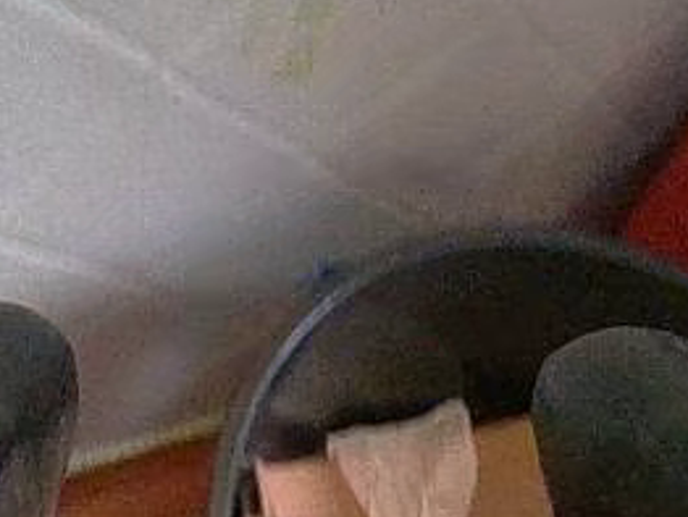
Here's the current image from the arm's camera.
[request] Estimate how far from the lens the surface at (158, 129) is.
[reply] 0.395 meters.
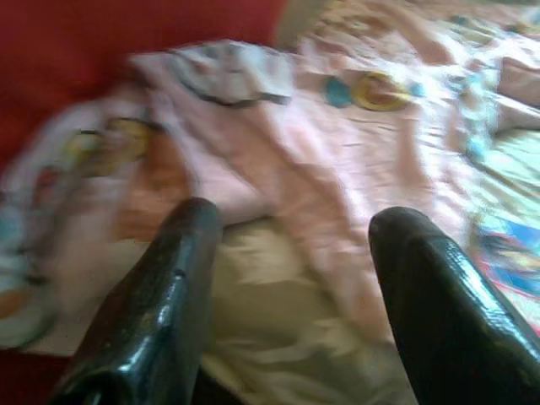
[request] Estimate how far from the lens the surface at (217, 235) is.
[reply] 0.099 meters.
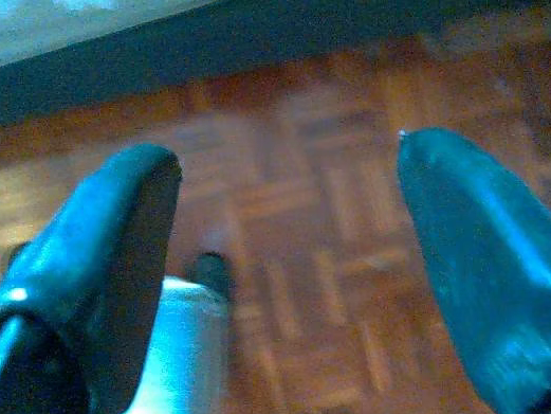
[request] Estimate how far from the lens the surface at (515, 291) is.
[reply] 0.059 meters.
